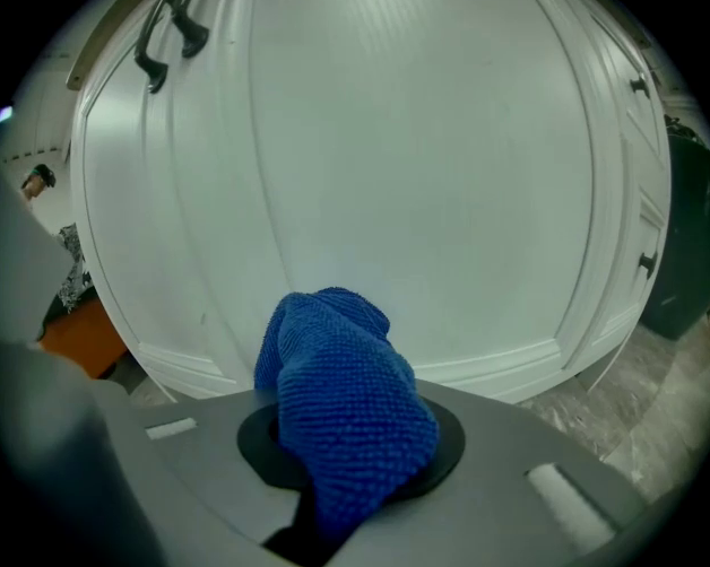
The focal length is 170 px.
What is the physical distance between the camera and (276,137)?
0.066 m

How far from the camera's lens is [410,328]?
0.344 feet

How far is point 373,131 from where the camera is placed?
6.5 centimetres

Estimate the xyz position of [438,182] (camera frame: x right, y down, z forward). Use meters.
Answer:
(0.041, -0.051, 0.073)

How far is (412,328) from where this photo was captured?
10.5 cm

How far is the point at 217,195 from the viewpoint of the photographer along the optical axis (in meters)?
0.076

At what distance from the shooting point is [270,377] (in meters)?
0.078

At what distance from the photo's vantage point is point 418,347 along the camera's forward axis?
111 millimetres

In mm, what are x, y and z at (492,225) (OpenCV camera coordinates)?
(78, -33, 79)

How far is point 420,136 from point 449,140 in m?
0.016

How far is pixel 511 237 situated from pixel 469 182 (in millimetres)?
44

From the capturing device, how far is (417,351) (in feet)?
0.368

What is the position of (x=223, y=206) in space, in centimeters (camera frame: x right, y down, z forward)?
(-7.5, -4.4, 7.9)

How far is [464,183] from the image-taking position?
7.2 cm
